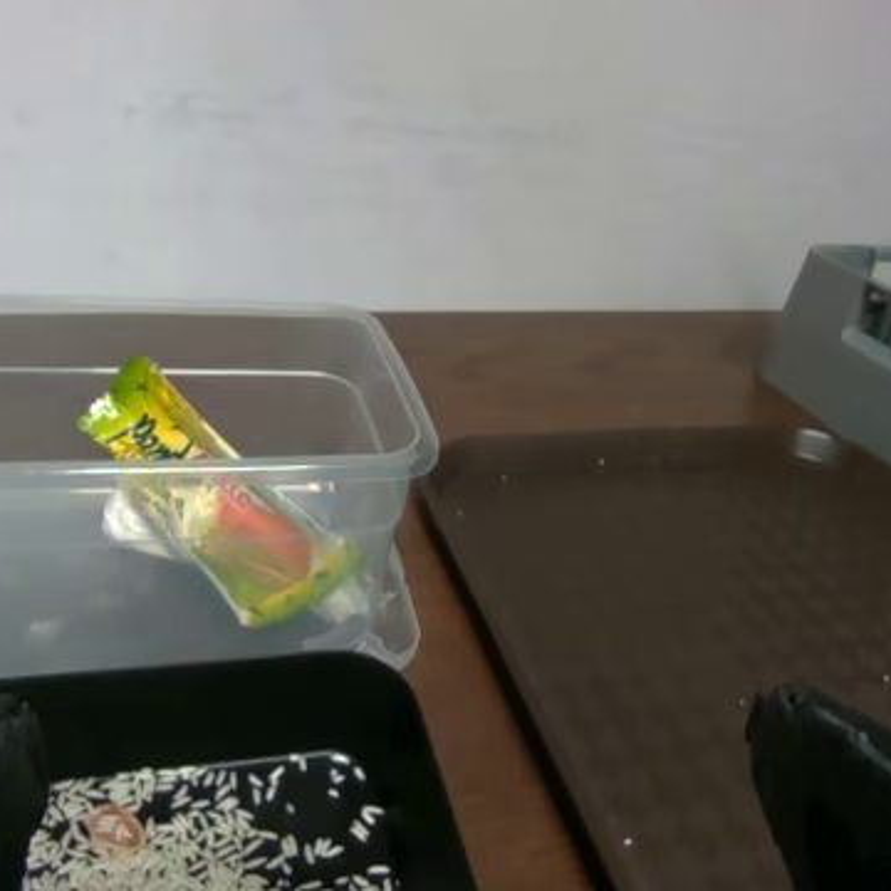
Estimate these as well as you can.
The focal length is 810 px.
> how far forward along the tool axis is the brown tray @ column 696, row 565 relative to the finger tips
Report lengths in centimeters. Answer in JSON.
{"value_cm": 26.2}
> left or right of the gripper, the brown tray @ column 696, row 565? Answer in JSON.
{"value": "right"}
